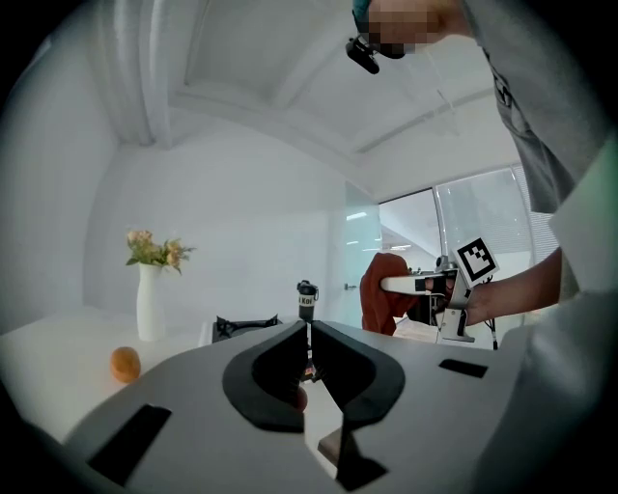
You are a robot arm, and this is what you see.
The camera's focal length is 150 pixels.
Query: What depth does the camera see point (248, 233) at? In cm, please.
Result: 115 centimeters
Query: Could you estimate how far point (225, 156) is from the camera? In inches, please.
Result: 42 inches
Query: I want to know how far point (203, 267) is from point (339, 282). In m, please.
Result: 1.35 meters
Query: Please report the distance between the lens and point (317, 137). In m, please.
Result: 1.85 meters
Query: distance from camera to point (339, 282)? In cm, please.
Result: 163 centimeters
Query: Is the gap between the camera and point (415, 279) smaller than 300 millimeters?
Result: yes
